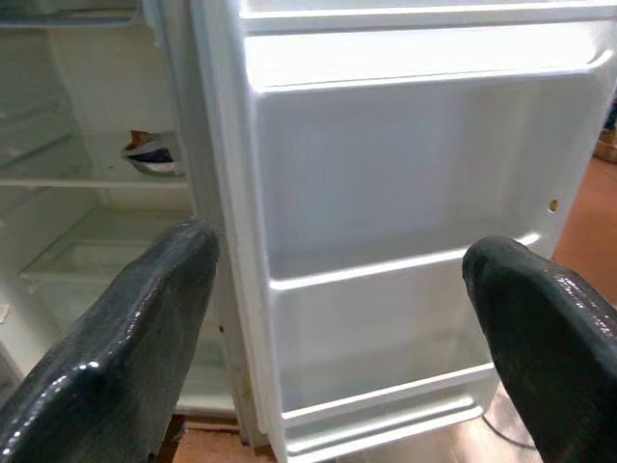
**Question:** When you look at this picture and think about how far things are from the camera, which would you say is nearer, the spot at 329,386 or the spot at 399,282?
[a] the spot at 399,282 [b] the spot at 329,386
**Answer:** a

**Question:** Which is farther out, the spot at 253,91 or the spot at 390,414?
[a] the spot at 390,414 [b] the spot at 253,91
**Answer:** a

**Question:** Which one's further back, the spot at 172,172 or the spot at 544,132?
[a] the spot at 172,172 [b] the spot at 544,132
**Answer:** a

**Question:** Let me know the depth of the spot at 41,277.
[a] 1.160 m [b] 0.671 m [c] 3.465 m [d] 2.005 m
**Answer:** b

